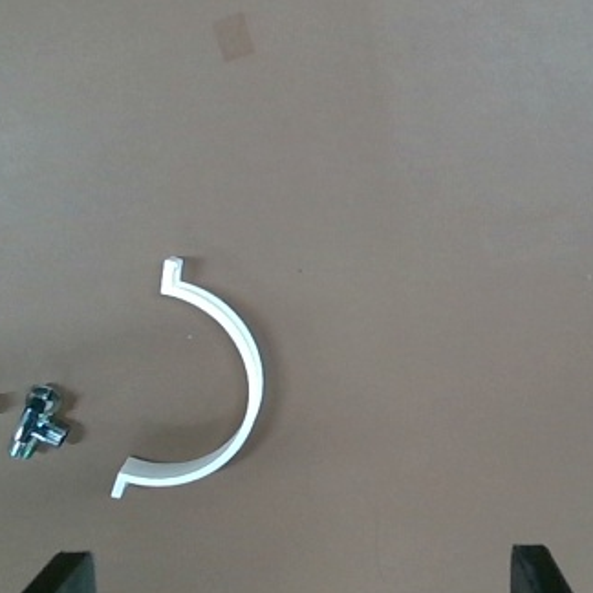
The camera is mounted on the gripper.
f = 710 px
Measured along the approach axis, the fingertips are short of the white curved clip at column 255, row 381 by 0.377 meters.
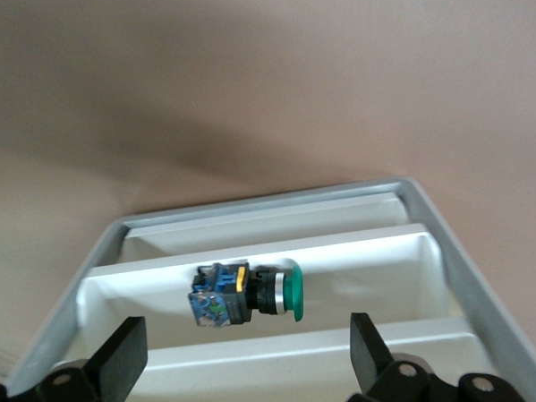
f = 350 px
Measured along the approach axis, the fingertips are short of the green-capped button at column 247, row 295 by 0.073 meters.
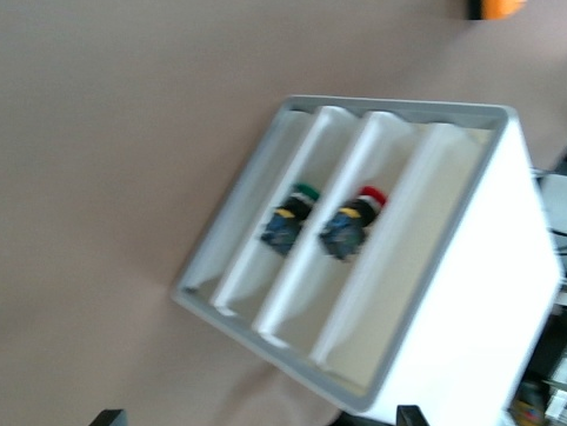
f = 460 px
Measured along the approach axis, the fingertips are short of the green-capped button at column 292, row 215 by 0.324 meters.
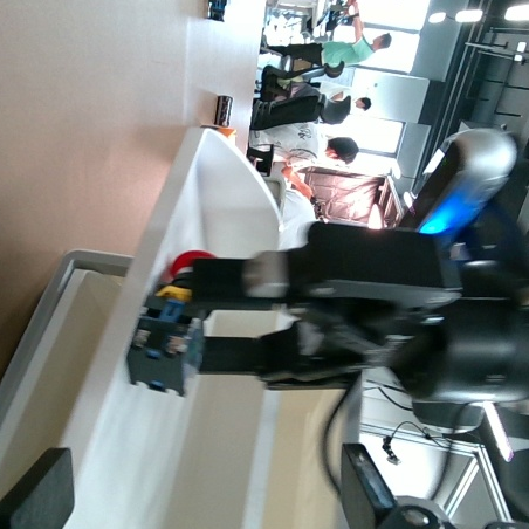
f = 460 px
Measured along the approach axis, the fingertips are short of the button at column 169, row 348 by 0.064 meters.
